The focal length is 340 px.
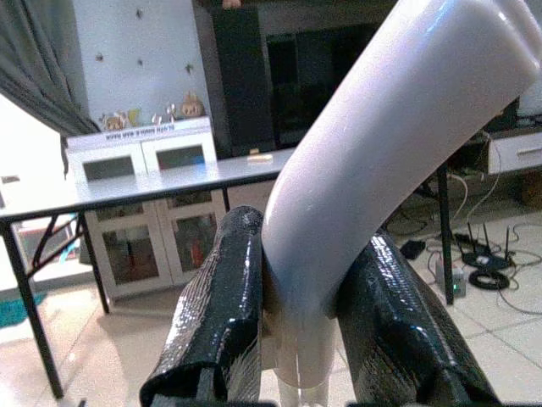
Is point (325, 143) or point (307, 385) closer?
point (325, 143)

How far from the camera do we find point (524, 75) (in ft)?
0.210

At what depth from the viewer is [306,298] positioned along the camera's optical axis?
0.073 m

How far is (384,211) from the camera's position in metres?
0.065

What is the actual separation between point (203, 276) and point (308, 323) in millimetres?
29

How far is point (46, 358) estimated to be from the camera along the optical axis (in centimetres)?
110.7

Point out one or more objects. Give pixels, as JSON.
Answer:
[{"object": "white dustpan handle", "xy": [380, 152]}]

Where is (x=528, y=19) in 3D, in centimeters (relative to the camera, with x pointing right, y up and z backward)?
(4.6, 3.3, -6.2)

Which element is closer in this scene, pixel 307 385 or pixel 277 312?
pixel 277 312

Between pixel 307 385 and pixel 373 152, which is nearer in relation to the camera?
pixel 373 152

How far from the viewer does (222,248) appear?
71mm

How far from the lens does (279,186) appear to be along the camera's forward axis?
0.072 metres

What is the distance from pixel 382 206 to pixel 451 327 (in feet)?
0.080

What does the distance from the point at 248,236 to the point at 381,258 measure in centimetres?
2.9

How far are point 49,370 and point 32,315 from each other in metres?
0.198

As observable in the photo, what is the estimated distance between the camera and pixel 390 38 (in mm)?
60

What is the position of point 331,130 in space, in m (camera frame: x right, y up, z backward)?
(0.011, 0.013, -0.064)

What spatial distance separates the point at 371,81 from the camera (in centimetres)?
6.0
